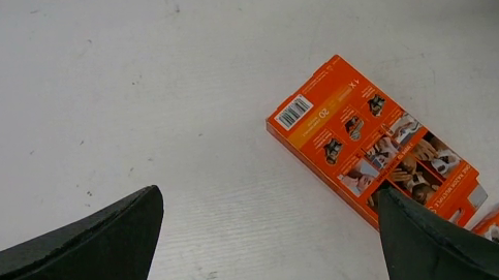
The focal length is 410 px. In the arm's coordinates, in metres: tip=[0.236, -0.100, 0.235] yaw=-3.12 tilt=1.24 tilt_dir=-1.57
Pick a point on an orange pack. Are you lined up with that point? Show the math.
Orange pack: pixel (341, 125)
Where the gripper would land if lowered vertically: (270, 253)
Offset right in the picture: about 0.062 m
Offset up in the picture: about 0.112 m
Picture right, in the arm's axes = (cos(yaw), sin(yaw)) = (cos(-3.12), sin(-3.12)) = (-1.000, -0.022)
Picture up, in the arm's axes = (-sin(yaw), cos(yaw)) = (0.022, -1.000)
Move = offset right * picture right + offset up * picture up = 0.062 * (-1.000, -0.022) + 0.112 * (0.022, -1.000) = (-0.060, -0.113) m
New position = tip + move = (0.236, -0.100) + (-0.060, -0.113) = (0.176, -0.213) m
Length of the move = sqrt((-0.060)^2 + (-0.113)^2) = 0.128 m
Lined up (within 0.02 m)? 0.128 >= 0.02, so no
